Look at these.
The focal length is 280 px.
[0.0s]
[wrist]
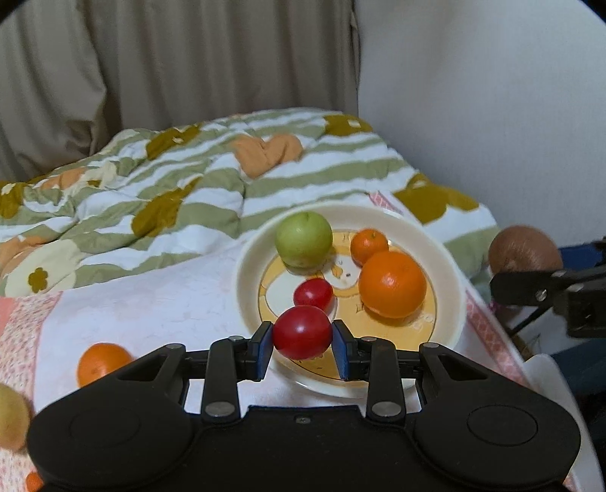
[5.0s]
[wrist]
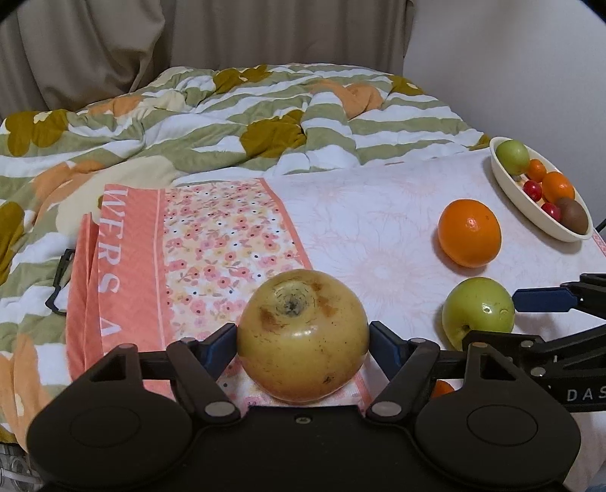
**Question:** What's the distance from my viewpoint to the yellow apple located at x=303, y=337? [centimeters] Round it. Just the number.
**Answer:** 12

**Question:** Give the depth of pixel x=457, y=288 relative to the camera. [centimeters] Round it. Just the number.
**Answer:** 17

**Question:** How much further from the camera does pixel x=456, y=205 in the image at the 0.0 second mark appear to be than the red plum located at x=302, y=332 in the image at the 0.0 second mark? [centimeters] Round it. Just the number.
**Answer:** 34

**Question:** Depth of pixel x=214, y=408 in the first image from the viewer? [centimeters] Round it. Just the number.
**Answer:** 6

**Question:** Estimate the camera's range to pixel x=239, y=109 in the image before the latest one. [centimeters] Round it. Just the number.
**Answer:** 115

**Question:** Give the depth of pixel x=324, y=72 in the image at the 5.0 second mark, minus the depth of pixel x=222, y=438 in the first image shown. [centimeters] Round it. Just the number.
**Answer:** 87

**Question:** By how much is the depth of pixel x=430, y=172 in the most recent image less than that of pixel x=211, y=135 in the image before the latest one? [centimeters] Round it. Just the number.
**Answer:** 59

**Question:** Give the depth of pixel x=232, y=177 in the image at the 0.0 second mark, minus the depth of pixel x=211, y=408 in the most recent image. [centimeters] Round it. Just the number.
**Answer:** 60

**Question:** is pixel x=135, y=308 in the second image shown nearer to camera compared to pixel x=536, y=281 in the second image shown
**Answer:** Yes.

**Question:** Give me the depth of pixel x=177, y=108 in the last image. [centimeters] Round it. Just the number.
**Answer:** 70

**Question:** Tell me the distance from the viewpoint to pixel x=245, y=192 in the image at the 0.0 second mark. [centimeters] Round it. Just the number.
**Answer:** 69

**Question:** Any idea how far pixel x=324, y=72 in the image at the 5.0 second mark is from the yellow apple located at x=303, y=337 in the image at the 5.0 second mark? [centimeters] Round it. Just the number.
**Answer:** 113

